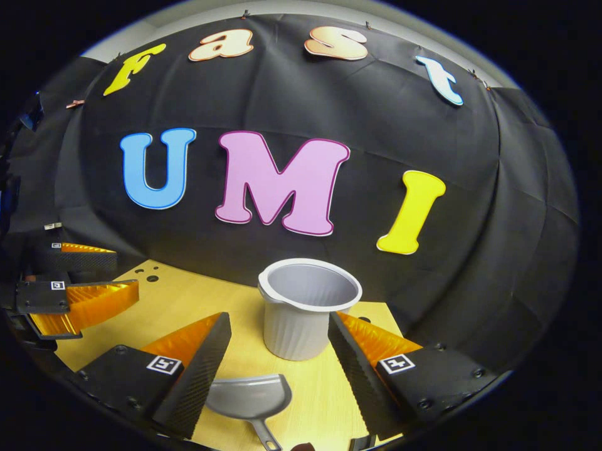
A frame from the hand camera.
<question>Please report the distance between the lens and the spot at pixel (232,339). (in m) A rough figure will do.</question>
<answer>0.46 m</answer>
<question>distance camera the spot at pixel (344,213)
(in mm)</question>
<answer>585 mm</answer>
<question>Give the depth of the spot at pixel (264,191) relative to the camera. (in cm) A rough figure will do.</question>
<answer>55 cm</answer>
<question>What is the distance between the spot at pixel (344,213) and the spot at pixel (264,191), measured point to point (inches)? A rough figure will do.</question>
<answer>10 in</answer>
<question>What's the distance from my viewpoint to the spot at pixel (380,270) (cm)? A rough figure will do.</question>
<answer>66 cm</answer>
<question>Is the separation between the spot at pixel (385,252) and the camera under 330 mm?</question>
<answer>nope</answer>
